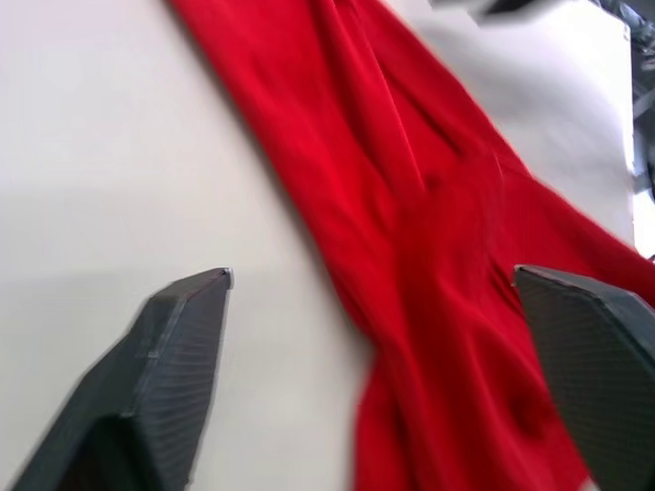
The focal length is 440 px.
Tell me the distance from the camera to the spot at pixel (510, 460). Measure in cm. Number only. 13
In this picture, how far from the camera is the spot at pixel (397, 267)? Measure in cm. Number only. 17
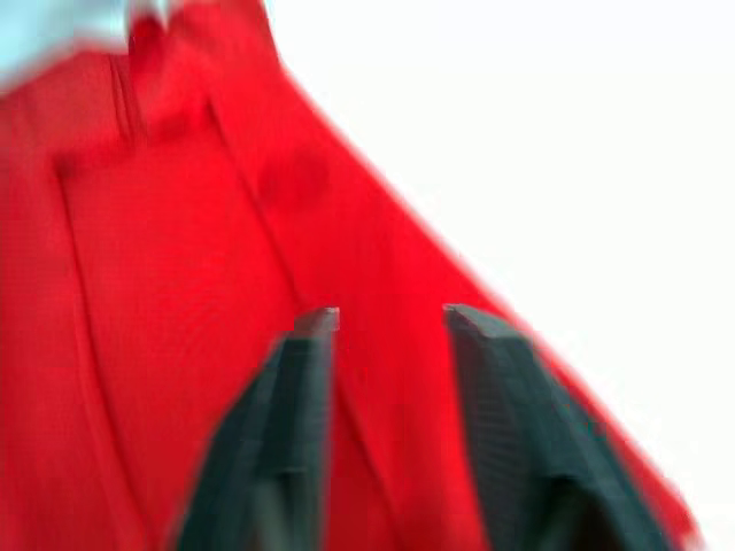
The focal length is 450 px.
Tell me the distance from the camera to the spot at pixel (303, 494). Measure in cm. Number only. 6
In this picture, how far from the camera is the spot at pixel (230, 436)? Measure in cm. Number only. 6
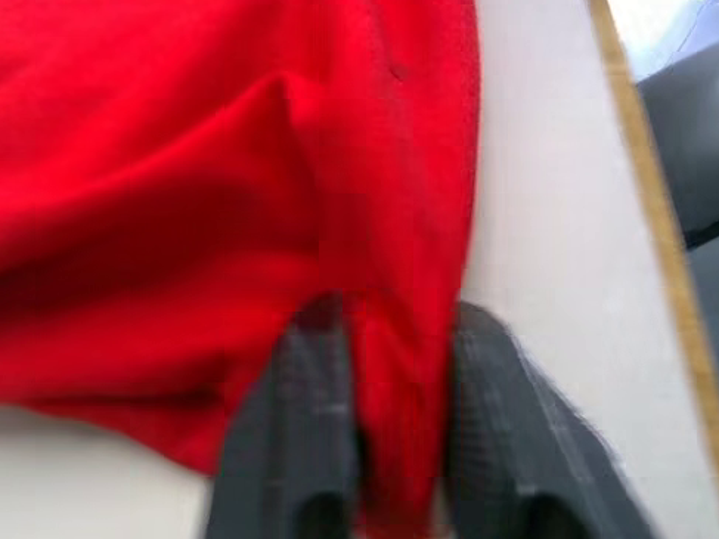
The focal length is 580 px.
Tell me the distance from the camera to the spot at pixel (563, 486). Measure in cm. Number only. 6
In this picture, how far from the camera is the spot at pixel (126, 380)? Measure in cm. Number only. 9
